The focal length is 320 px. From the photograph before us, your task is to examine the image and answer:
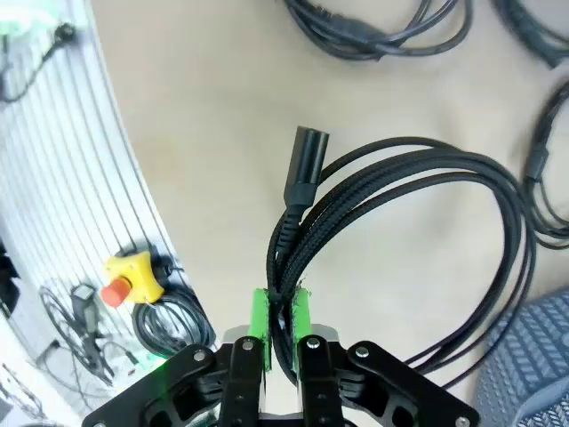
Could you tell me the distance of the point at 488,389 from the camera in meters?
0.285

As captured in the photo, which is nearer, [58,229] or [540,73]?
[540,73]

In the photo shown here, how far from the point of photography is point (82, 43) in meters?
0.368

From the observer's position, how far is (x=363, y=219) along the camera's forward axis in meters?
0.273

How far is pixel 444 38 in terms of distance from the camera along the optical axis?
0.674 feet

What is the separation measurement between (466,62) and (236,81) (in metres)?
0.189

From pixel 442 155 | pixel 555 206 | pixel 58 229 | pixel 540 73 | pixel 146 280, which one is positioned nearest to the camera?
pixel 442 155

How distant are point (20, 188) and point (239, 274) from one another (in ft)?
1.737

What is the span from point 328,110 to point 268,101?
4.9 centimetres

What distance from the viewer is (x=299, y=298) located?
145 mm

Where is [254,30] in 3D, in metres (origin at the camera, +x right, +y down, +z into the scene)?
(-0.024, -0.150, 0.224)

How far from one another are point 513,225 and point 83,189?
56.3 cm

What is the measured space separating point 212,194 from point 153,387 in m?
0.211

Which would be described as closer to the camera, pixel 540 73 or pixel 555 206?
pixel 540 73

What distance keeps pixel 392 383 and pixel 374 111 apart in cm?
20.6

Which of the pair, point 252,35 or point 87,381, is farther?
point 87,381

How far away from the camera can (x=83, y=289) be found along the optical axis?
1.692 ft

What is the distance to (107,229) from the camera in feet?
1.586

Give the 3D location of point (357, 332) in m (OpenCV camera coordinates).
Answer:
(0.077, 0.119, 0.321)

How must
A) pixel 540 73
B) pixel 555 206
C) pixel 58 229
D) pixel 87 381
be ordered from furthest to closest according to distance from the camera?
pixel 87 381, pixel 58 229, pixel 555 206, pixel 540 73

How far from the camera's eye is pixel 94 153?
1.426 ft

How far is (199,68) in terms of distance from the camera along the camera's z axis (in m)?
0.240

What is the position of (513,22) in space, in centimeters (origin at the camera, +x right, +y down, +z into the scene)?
(18.6, -16.0, 17.7)
